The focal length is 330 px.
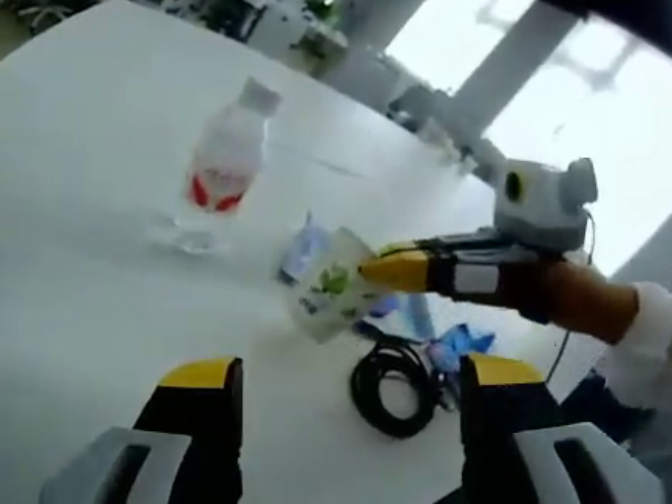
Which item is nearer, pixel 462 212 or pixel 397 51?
pixel 462 212

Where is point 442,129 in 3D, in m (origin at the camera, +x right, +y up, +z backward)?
(0.781, 0.884, -2.182)

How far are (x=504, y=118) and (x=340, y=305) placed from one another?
3.00m

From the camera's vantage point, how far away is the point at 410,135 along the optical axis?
130.1 cm

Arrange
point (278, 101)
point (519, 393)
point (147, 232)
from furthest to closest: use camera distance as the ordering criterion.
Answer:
point (147, 232) > point (278, 101) > point (519, 393)

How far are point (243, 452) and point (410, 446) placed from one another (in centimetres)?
17.7

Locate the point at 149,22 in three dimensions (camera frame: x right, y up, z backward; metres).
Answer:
(-0.499, 0.585, -0.596)

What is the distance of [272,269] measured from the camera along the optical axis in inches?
13.92

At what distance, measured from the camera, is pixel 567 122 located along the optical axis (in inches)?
79.81

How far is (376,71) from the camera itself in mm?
2020

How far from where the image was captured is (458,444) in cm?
32.6

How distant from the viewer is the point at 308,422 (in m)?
0.26

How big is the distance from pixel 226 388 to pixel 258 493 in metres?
0.17

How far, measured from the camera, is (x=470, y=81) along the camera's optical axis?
111.41 inches

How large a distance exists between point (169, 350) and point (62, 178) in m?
0.21

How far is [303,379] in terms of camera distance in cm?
28.4

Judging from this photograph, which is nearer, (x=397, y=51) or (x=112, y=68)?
(x=112, y=68)
